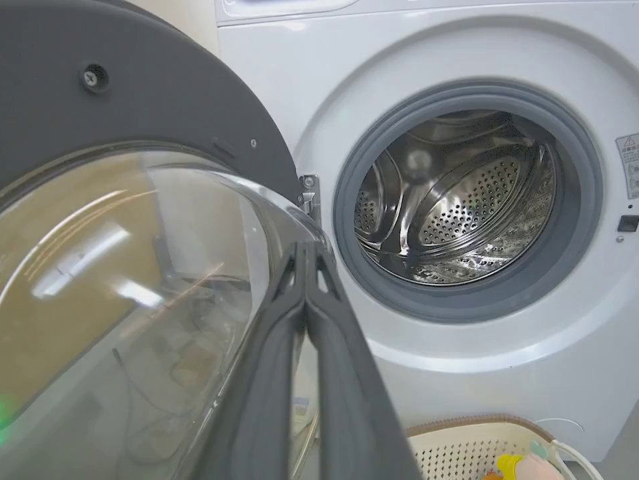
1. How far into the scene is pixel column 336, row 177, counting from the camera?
44.4 cm
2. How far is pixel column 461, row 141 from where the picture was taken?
74.4 cm
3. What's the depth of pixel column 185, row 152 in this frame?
23.4 cm
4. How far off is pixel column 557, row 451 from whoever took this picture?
48.6 cm
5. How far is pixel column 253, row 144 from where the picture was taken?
29.9 cm
